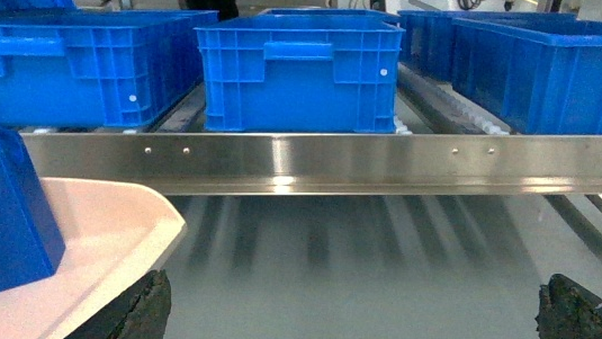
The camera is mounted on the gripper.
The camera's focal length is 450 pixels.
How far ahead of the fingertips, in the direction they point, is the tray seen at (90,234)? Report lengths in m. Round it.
0.15 m
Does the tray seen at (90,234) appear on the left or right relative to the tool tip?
left
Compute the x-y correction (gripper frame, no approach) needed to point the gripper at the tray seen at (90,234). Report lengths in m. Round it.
left by 0.15 m / down by 0.10 m
